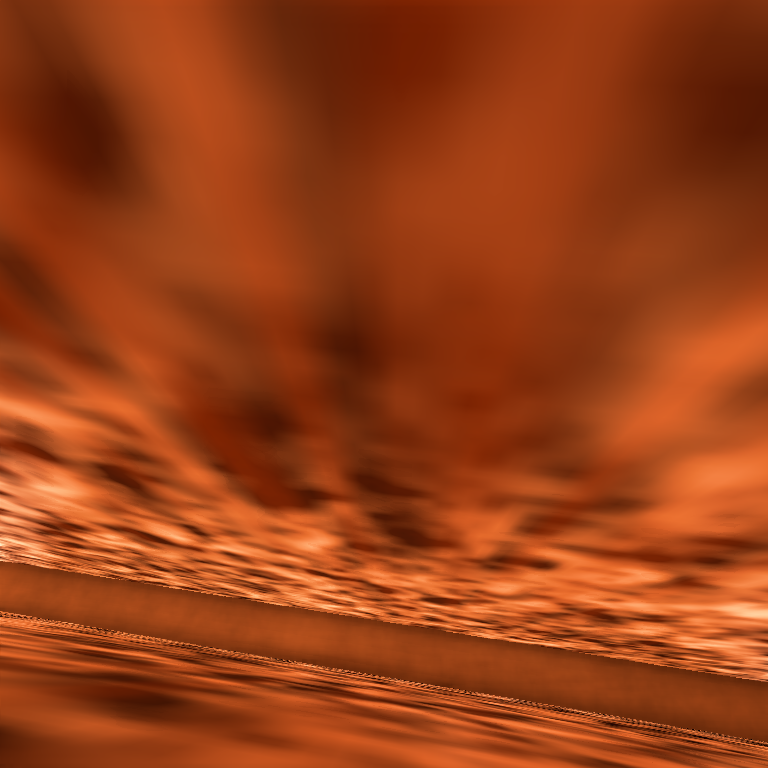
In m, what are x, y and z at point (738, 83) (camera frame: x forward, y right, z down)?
(0.054, 0.044, -0.038)

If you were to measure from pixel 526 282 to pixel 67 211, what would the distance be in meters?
0.092

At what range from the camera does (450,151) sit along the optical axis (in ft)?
0.216

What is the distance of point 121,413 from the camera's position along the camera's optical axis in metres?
0.166

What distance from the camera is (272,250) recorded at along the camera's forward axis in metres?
0.087

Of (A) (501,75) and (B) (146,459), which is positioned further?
(B) (146,459)

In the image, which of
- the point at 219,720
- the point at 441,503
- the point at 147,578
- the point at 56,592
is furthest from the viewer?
the point at 56,592

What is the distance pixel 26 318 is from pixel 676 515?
234 mm

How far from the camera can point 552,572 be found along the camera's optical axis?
28.3cm

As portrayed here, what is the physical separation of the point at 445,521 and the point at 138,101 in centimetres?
20.6

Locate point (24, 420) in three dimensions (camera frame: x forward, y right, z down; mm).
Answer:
(187, -155, 16)

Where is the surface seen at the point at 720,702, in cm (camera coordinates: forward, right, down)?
(69.7, 54.3, 51.4)

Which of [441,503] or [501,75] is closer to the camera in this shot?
[501,75]

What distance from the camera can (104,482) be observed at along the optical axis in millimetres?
253

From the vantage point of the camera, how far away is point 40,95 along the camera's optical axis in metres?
0.068

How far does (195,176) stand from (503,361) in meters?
0.076

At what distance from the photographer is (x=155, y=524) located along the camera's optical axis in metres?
0.334

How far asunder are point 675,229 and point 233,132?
7.3 centimetres

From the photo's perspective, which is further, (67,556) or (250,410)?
(67,556)

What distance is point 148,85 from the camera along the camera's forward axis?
64mm

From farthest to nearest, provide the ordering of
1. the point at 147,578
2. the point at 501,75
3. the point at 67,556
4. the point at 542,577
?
the point at 147,578 → the point at 67,556 → the point at 542,577 → the point at 501,75

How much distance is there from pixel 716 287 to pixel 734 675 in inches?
36.37

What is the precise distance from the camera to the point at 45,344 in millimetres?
131
